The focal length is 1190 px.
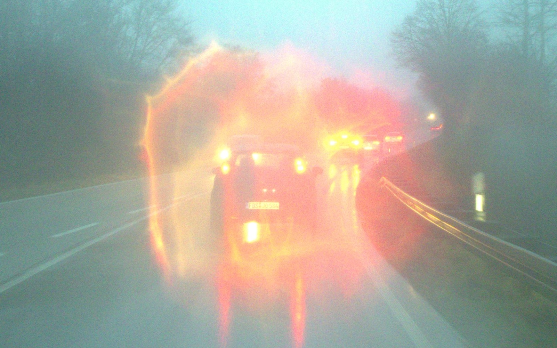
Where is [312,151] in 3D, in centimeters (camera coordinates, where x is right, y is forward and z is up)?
(51, 1752, 33)

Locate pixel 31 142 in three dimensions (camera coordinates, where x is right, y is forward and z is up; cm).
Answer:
(-914, 4403, 118)

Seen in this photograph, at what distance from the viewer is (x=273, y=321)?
679 inches

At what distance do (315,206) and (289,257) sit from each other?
32.7 inches

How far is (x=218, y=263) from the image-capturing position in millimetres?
17233

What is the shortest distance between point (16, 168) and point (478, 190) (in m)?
31.1

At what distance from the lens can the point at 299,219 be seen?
684 inches

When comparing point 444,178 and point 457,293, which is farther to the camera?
point 444,178

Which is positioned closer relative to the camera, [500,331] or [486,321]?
[500,331]

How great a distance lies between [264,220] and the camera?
56.8 ft

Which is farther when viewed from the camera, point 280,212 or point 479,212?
point 280,212

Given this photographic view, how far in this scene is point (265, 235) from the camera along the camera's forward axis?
56.7 feet

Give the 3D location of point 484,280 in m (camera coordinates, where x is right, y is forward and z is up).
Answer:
(2.12, 12.32, -1.09)

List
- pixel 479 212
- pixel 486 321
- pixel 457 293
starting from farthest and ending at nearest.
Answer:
pixel 479 212 > pixel 457 293 > pixel 486 321

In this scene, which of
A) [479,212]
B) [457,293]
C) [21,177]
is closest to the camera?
[457,293]

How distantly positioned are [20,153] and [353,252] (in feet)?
91.9

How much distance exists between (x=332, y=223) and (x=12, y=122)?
28494 millimetres

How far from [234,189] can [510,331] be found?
8.49 metres

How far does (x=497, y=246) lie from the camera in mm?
13207

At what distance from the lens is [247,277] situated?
1730 cm

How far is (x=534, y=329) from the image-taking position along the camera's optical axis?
9.26 m

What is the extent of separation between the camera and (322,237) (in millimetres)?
17181

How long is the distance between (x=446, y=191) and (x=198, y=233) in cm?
498
